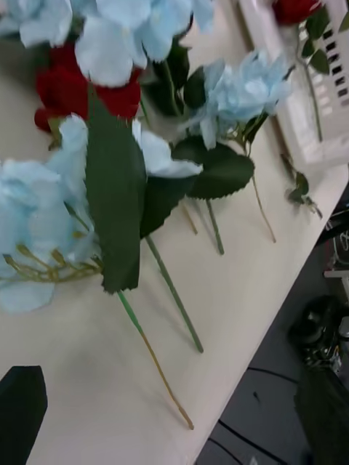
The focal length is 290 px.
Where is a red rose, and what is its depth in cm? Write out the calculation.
Pixel: (283, 11)
Endpoints: (275, 12), (313, 12)
Span in pixels = 313 − 275 = 38 px
Physical span ≈ 7.4 cm
Distance from the camera = focal length × physical span ÷ span in pixels = 290 × 7.4 ÷ 38 = 56.5 cm
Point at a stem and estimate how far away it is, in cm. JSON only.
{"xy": [123, 301], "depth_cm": 26.3}
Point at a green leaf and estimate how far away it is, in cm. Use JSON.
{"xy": [222, 170], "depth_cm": 29.9}
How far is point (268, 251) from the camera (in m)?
0.46
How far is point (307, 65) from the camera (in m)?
0.64
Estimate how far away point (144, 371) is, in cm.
27.2
